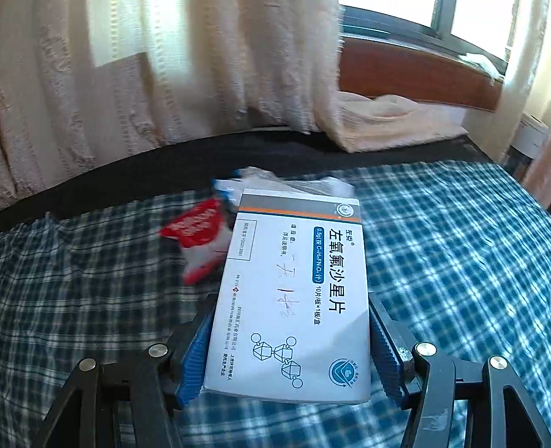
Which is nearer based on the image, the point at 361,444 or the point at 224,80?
the point at 361,444

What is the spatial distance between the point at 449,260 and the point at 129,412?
330mm

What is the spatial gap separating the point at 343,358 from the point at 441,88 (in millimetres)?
587

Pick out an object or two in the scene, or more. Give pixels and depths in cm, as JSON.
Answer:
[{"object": "blue checked cloth", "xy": [442, 237], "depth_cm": 25.8}, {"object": "folded cloth", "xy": [386, 121], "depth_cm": 37.6}, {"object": "white medicine box", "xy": [292, 292], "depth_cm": 10.4}]

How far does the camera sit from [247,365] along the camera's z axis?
0.285 ft

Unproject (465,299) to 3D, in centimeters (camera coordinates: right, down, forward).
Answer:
(18.4, 7.4, 20.1)

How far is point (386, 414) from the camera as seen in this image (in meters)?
0.140

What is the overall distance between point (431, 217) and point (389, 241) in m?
0.079

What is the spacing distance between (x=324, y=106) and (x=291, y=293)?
0.277 metres

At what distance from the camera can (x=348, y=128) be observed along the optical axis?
0.351 m

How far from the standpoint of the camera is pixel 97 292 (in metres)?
0.209

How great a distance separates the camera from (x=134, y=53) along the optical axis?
0.253 m

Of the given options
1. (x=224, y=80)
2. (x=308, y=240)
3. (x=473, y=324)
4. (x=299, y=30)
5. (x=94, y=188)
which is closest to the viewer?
(x=308, y=240)

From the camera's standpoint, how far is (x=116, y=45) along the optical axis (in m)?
0.237

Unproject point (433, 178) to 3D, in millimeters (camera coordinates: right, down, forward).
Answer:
(234, -69, 336)

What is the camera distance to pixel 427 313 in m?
0.196

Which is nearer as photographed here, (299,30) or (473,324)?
(473,324)

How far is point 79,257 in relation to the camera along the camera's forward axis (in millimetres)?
237
